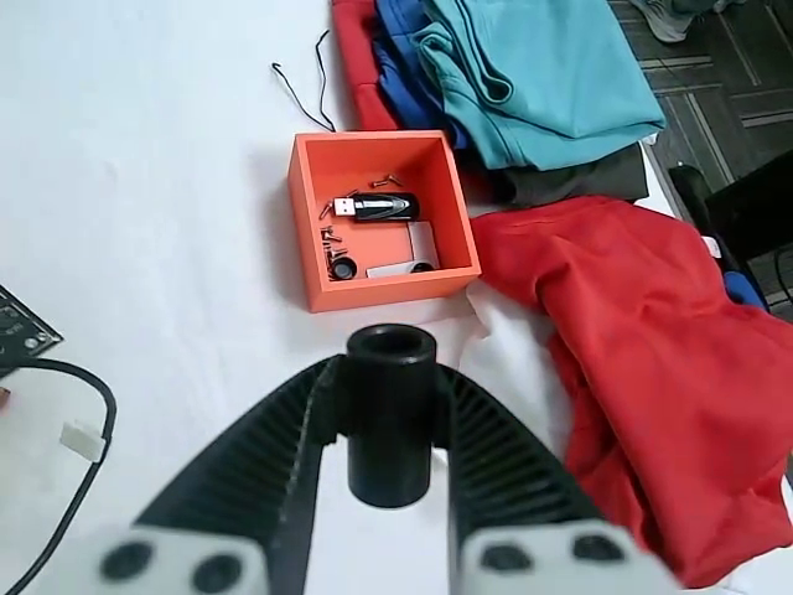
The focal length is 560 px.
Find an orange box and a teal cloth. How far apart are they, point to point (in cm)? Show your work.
Orange box: at (335, 164), depth: about 36.8 cm
Teal cloth: at (540, 77), depth: about 38.8 cm
Difference in the image plane: about 15.4 cm
Depth difference = 38.8 - 36.8 = 2.0 cm
Straight-line distance = sqrt(difference in the image plane^2 + depth difference^2) = sqrt(15.4^2 + 2.0^2) = 15.5 cm
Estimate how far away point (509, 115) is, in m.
0.367
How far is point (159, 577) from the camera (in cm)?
7.1
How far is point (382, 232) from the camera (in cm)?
38.4
